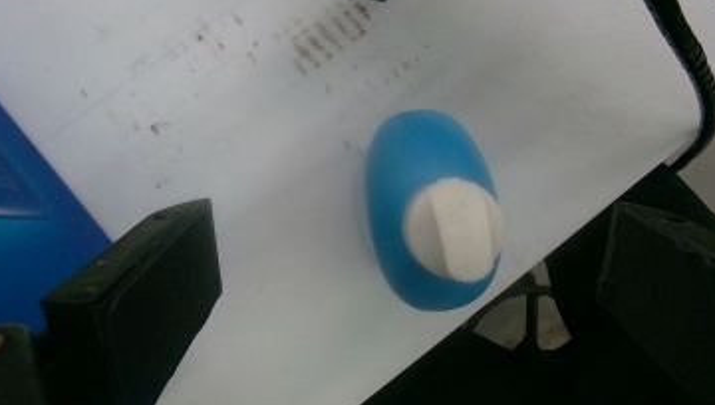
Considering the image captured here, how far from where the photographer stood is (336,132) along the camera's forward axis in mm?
330

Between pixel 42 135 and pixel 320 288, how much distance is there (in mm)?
234

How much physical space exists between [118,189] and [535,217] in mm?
319

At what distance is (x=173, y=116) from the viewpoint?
323mm

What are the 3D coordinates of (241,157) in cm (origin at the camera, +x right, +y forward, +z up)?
(-8.8, 32.6, 3.4)

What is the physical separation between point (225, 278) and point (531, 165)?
252mm

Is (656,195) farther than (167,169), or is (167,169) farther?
(656,195)

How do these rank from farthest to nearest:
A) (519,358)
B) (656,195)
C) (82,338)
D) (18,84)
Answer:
(519,358) → (656,195) → (18,84) → (82,338)

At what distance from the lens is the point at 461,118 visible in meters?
0.33

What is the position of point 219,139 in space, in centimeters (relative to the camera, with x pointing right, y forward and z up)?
(-10.4, 32.6, 4.7)

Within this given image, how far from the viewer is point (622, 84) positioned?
0.34 m

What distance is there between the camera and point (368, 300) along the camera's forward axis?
331 millimetres

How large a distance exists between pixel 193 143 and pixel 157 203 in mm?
51

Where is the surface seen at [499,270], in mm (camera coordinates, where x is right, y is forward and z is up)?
(111, 336, -53)

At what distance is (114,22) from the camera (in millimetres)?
322

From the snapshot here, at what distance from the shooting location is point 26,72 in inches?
12.55

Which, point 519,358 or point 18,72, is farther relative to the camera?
point 519,358

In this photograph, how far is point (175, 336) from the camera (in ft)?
0.27

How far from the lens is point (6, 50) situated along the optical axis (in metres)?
0.32

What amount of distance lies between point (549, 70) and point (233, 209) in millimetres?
271

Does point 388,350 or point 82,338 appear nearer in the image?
point 82,338

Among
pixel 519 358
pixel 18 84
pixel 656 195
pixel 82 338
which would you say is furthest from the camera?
pixel 519 358

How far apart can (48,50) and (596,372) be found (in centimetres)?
56.9
